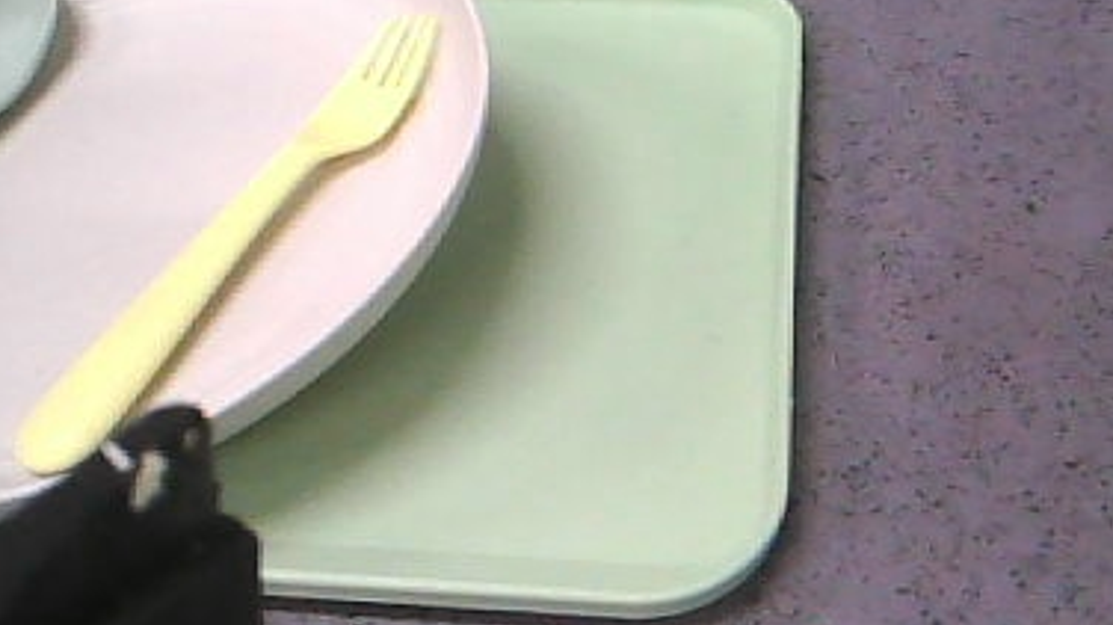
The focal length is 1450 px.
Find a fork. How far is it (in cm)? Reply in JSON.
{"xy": [374, 96], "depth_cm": 46.9}
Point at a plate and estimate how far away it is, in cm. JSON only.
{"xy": [214, 7], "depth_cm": 51.2}
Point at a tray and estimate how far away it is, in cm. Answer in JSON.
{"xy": [557, 436], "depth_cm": 37.0}
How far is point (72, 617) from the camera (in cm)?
8.9
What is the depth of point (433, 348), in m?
0.39
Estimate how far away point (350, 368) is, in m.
0.39
